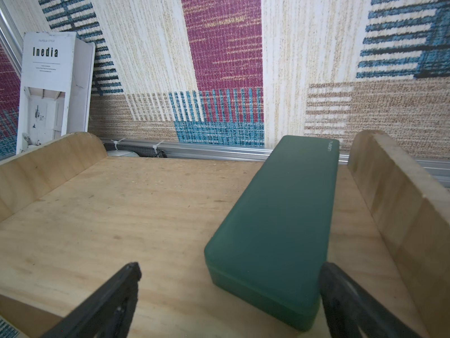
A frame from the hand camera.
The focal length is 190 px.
fingertips—the teal case @ (x=266, y=248) distance? Roughly is fine. Answer: 4 cm
